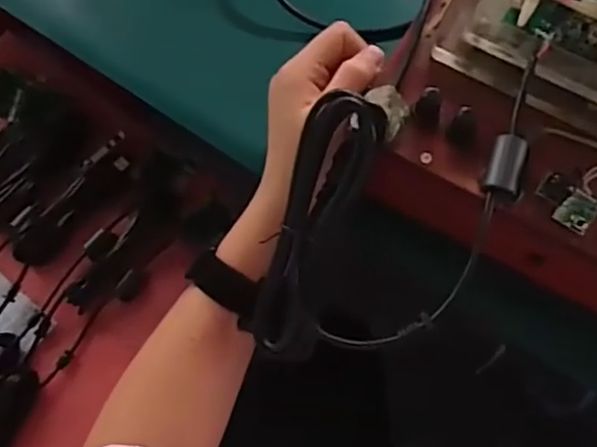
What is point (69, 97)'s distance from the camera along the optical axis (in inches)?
26.07

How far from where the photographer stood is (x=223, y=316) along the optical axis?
36.8 cm

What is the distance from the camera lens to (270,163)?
0.384 m

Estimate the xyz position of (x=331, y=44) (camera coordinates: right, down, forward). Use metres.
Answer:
(0.019, -0.103, 0.369)

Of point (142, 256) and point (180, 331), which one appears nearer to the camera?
point (180, 331)

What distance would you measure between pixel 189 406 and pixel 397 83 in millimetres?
218

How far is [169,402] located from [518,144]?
237 mm

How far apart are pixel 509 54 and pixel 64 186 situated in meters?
0.473

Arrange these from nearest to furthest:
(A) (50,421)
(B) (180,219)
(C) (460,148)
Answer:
(C) (460,148), (A) (50,421), (B) (180,219)

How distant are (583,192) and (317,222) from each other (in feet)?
0.457

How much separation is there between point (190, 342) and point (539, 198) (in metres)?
0.208

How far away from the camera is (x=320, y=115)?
32.4 cm

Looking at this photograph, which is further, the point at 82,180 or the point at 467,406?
the point at 467,406

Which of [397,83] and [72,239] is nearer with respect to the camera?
[397,83]

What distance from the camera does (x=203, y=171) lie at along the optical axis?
0.686 metres

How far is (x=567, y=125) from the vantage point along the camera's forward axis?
342 millimetres

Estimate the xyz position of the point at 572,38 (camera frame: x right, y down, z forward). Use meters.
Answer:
(0.145, -0.097, 0.337)

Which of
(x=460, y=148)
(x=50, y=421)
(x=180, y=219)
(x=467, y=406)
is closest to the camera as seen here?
(x=460, y=148)

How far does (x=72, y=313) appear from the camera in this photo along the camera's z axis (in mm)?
615

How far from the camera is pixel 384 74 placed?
359 mm

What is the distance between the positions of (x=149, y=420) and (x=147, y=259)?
0.301 m

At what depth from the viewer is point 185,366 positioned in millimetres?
363

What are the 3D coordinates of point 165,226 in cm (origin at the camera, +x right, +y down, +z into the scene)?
(-13.7, 0.3, 65.5)
